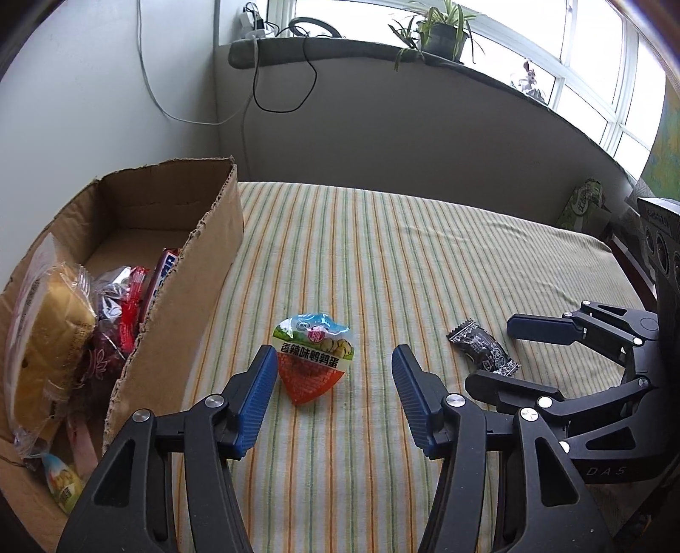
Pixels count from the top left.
**Which is nearer in depth, the point at [485, 294] or the point at [351, 177]?
A. the point at [485, 294]
B. the point at [351, 177]**
A

**Is the point at [491, 346] more in the foreground than the point at [417, 384]?
A. Yes
B. No**
B

**Which is farther from the spot the photo was taken from, the point at [509, 162] or the point at [456, 212]?
A. the point at [456, 212]
B. the point at [509, 162]**
B

**From this vantage point, how far off is the point at [131, 344]?
A. 12.0 inches
B. 21.2 inches
C. 3.9 inches
D. 6.8 inches**
C

